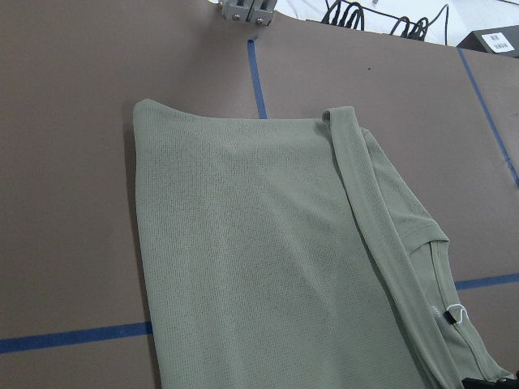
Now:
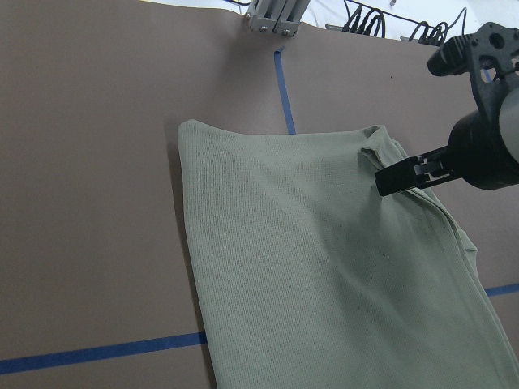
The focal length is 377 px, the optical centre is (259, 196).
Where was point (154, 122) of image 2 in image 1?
[111, 103]
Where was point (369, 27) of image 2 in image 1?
[349, 22]
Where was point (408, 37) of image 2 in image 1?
[388, 33]
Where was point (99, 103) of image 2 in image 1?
[54, 82]
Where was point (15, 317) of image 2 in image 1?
out of view
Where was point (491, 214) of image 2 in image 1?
[465, 207]
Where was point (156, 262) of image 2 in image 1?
[101, 241]
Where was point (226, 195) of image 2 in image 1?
[182, 178]
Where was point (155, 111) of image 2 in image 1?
[113, 92]
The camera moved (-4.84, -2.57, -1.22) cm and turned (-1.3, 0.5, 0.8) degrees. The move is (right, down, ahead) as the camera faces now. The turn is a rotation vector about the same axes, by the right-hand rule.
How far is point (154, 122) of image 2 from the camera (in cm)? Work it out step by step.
Same point in image 1: (111, 103)
Lens distortion: small
With the camera's turn undone = (111, 103) rotated by (1.3, -0.5, -0.8) degrees = (105, 96)
Parallax in x = 105 − 154 = -49 px
Pixels from centre = 105 − 259 = -154 px
Depth = (focal length × move right − pixels from centre × move ahead) ÷ parallax = (377 × (-4.84) − (-154) × (-1.22)) ÷ (-49) = (-1824.68 − 187.88) ÷ (-49) = -2012.56 ÷ (-49) = 41.1 cm
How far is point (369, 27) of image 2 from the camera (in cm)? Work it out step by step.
Same point in image 1: (349, 22)
Lens distortion: small
With the camera's turn undone = (349, 22) rotated by (1.3, -0.5, -0.8) degrees = (344, 11)
Parallax in x = 344 − 369 = -25 px
Pixels from centre = 344 − 259 = 85 px
Depth = (focal length × move right − pixels from centre × move ahead) ÷ parallax = (377 × (-4.84) − 85 × (-1.22)) ÷ (-25) = (-1824.68 − (-103.7)) ÷ (-25) = -1720.98 ÷ (-25) = 68.8 cm
